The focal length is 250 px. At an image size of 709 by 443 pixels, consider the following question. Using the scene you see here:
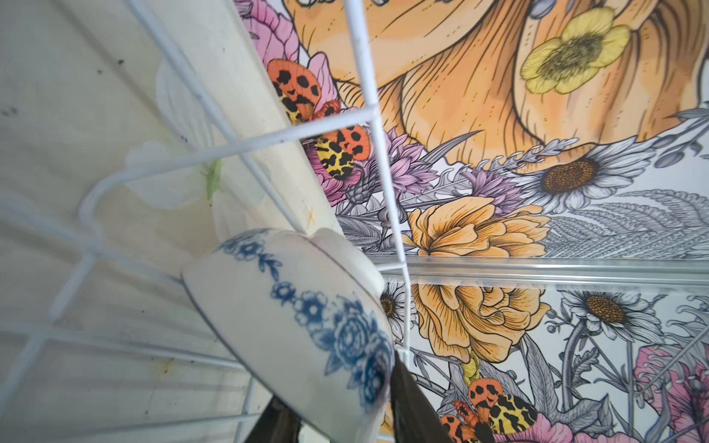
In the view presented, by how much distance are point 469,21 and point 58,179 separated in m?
0.256

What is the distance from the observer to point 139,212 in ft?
0.380

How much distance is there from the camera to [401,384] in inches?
3.02

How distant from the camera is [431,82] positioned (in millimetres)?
226

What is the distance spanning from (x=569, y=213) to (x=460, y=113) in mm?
234

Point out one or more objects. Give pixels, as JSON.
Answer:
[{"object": "rack", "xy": [368, 111]}]

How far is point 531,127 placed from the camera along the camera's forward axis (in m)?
0.249

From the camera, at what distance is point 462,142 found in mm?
274

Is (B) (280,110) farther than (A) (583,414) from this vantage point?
No

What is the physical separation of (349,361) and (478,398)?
0.437m

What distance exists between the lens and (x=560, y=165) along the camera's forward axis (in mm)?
280

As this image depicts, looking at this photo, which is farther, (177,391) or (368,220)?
(368,220)

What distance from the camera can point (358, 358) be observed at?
0.077 m

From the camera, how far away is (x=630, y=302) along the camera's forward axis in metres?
0.407

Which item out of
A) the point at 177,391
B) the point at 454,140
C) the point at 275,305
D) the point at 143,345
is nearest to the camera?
the point at 275,305

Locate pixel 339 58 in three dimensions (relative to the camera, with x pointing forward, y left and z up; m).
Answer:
(0.220, 0.007, 0.147)

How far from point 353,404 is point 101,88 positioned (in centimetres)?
15.0

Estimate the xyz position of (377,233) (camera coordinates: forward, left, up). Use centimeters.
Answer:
(45.6, -5.6, 0.2)
